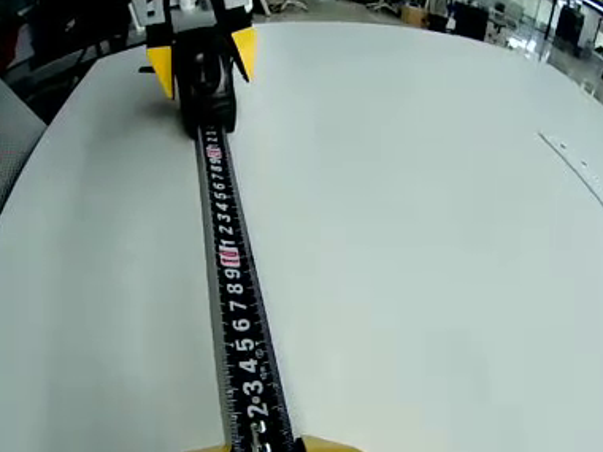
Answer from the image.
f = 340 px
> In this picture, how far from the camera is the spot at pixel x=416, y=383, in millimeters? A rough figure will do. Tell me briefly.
139 millimeters.
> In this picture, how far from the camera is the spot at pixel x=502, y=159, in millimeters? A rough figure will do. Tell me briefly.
281 millimeters.
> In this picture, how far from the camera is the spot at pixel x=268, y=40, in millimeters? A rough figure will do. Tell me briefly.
486 millimeters.
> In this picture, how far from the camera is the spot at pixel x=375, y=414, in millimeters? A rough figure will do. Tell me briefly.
128 millimeters.
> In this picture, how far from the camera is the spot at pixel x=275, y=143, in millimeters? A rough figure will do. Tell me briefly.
263 millimeters.
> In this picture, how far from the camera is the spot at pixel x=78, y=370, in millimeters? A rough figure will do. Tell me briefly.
131 millimeters.
